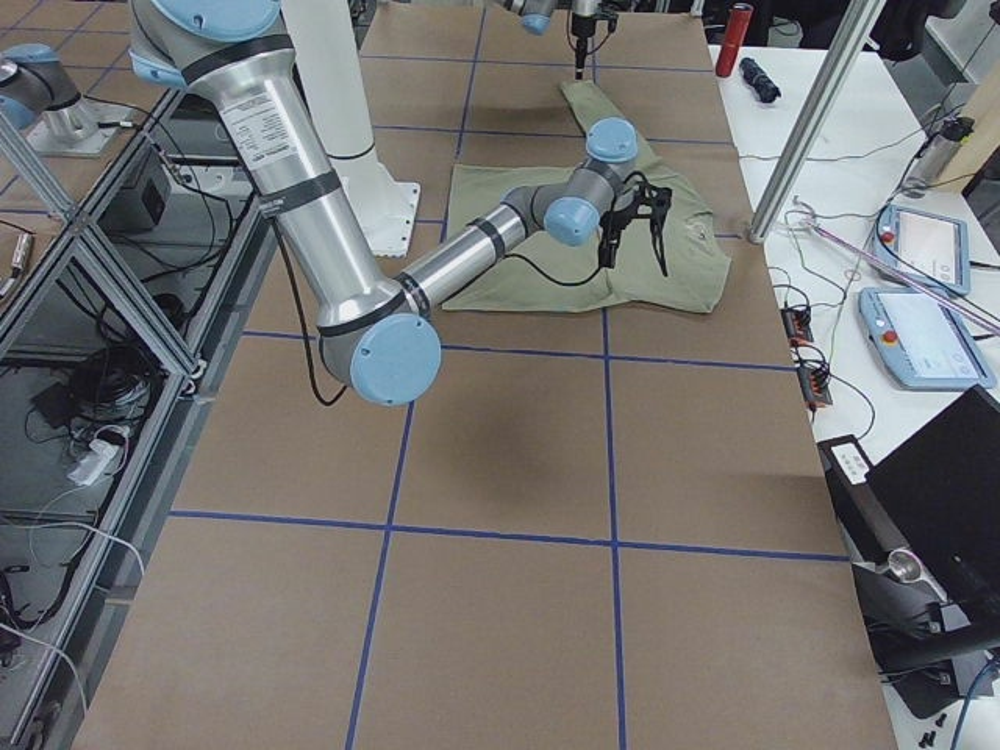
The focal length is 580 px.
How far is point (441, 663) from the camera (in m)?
0.899
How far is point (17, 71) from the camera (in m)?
1.487
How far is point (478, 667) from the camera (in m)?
0.895
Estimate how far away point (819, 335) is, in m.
1.406
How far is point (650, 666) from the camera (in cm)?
89.7
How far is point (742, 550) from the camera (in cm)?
100.2
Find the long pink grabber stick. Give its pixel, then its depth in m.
(938, 296), 1.437 m
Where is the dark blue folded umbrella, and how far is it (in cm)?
(760, 83), 200.8 cm
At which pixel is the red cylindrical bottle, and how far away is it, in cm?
(738, 24), 196.1 cm
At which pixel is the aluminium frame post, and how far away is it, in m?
(816, 117), 1.158 m
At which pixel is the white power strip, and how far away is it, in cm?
(89, 469), 185.1 cm
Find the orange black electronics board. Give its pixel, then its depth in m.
(797, 319), 1.376 m
